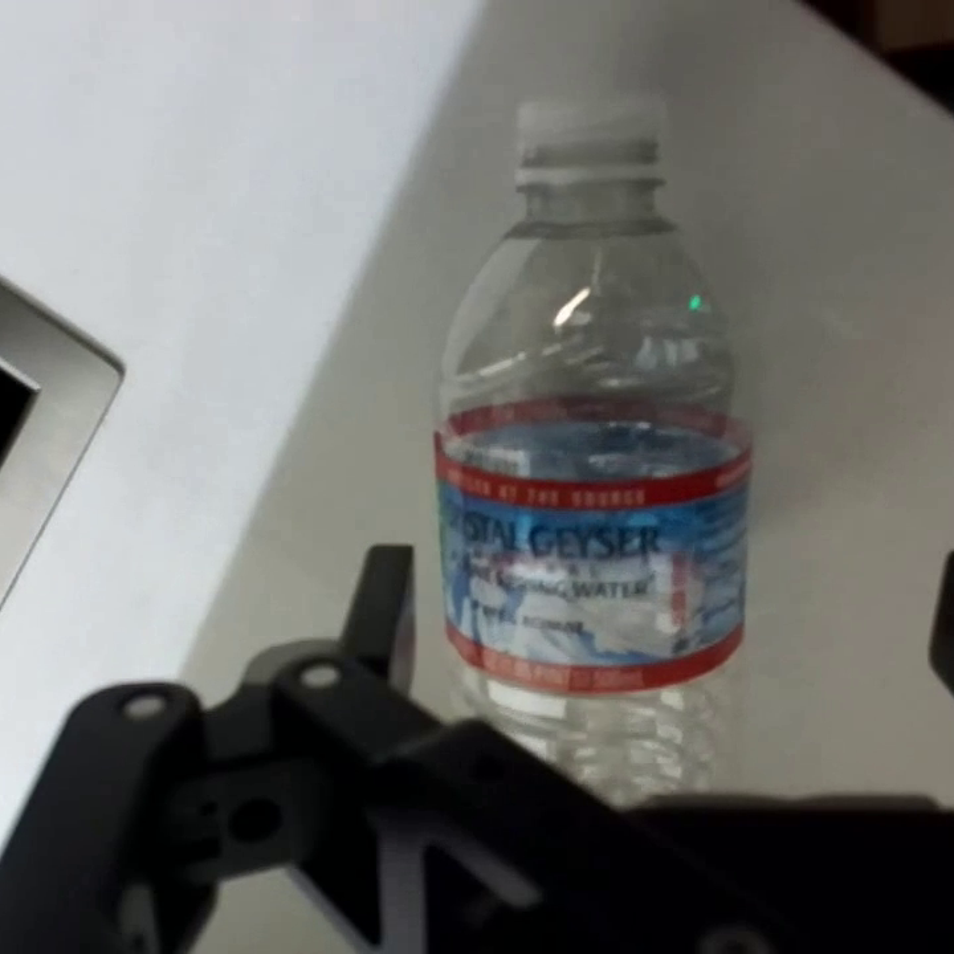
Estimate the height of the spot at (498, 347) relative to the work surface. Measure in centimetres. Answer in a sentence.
Its height is 4.8 centimetres.

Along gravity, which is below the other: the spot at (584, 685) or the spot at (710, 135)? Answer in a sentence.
The spot at (710, 135) is lower.

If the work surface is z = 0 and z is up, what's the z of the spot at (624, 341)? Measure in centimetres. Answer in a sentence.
It's 4.9 centimetres up.

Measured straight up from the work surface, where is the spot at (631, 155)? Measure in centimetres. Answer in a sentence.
Its height is 4.0 centimetres.

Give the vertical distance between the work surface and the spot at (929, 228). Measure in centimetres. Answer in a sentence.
Its height is 0.0 centimetres.

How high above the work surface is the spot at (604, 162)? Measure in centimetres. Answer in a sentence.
It's 4.2 centimetres up.

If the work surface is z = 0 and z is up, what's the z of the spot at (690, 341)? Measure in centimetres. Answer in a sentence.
Its height is 4.5 centimetres.

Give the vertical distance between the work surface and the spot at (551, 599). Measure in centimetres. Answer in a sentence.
Its height is 6.2 centimetres.

